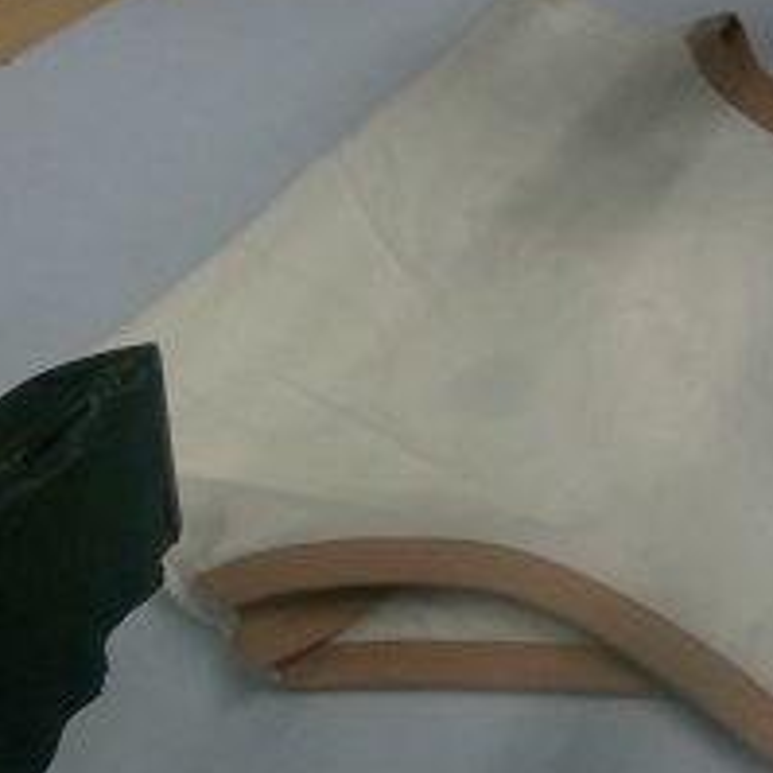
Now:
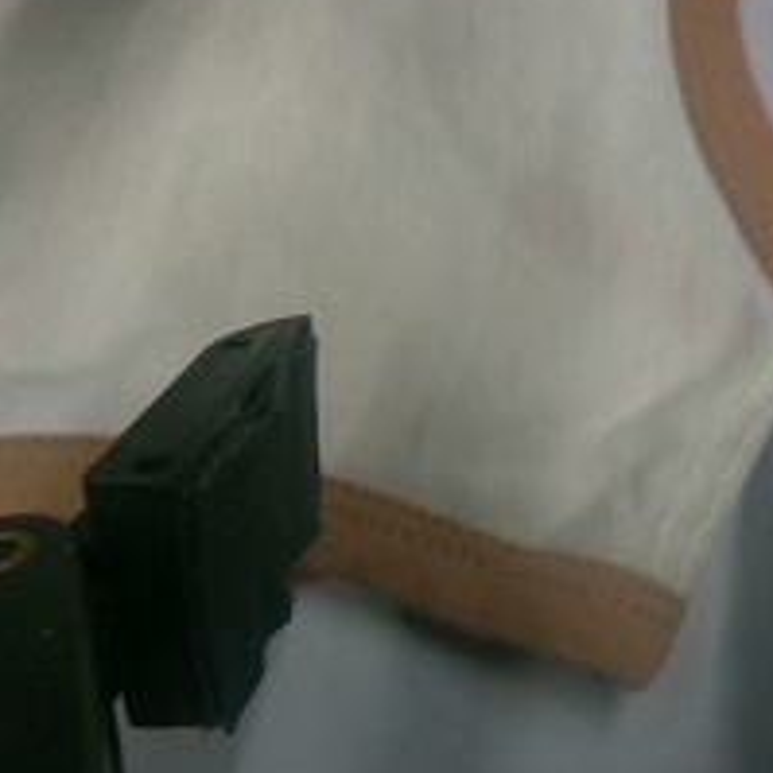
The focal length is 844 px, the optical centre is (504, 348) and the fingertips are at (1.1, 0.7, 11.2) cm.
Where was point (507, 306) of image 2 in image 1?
out of view
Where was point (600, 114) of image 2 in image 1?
out of view
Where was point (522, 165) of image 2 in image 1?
out of view
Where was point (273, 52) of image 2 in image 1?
[697, 377]
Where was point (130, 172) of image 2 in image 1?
[599, 421]
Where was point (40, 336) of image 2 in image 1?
[532, 497]
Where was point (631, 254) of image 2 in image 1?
out of view
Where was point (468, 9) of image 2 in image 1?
out of view
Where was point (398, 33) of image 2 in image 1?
out of view
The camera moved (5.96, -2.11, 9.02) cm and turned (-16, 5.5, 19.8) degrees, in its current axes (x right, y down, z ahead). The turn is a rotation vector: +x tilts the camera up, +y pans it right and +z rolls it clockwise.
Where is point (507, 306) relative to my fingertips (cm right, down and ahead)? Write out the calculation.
In image 1: out of view, so can't triangulate
Depth by eye ≈ 12.2 cm
Right of the camera = (x − centre x) × depth ÷ focal length = (507 − 504) × 12.2 ÷ 844 = 0.0 cm
Down from the camera = (y − centre y) × depth ÷ focal length = (306 − 348) × 12.2 ÷ 844 = -0.6 cm
Offset = (right, down, depth) − fingertips = (0.0, -0.6, 12.2) − (1.1, 0.7, 11.2) = (-1.1, -1.3, 1.0) cm
Between the fingers? maybe
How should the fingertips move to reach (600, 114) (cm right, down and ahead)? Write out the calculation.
In image 1: out of view, so can't triangulate
Depth by eye ≈ 13.4 cm
Right of the camera = (x − centre x) × depth ÷ focal length = (600 − 504) × 13.4 ÷ 844 = 1.5 cm
Down from the camera = (y − centre y) × depth ÷ focal length = (114 − 348) × 13.4 ÷ 844 = -3.7 cm
Offset = (right, down, depth) − fingertips = (1.5, -3.7, 13.4) − (1.1, 0.7, 11.2) = (0.4, -4.4, 2.2) cm
Between the fingers? no
